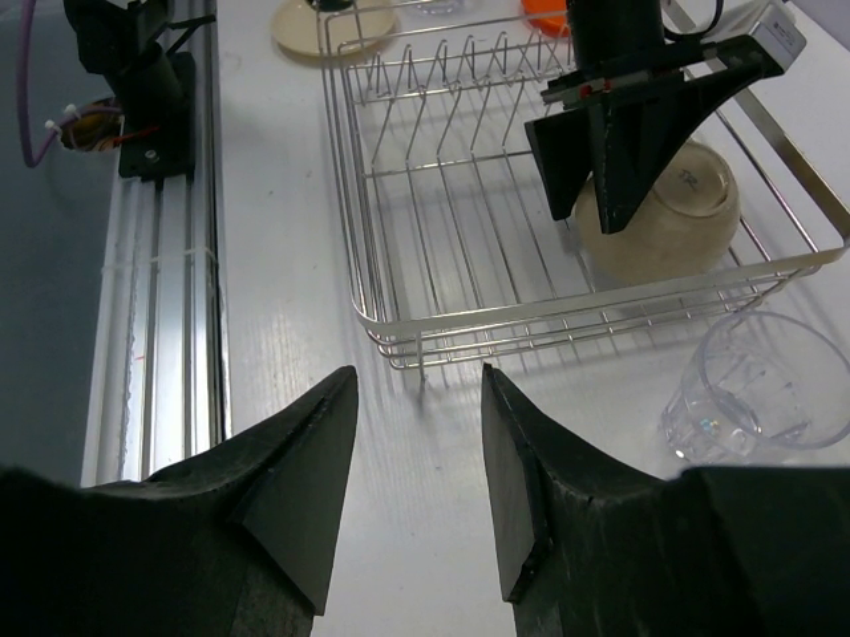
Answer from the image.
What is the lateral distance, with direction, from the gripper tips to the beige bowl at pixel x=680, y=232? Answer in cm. right by 16.9
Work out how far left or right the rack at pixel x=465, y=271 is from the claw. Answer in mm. right by 28
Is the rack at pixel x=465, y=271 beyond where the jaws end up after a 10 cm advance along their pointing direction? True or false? true
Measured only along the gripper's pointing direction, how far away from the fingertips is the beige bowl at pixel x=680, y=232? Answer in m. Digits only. 0.187
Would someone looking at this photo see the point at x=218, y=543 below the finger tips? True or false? true
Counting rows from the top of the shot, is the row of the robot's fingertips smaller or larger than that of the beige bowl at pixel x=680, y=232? larger
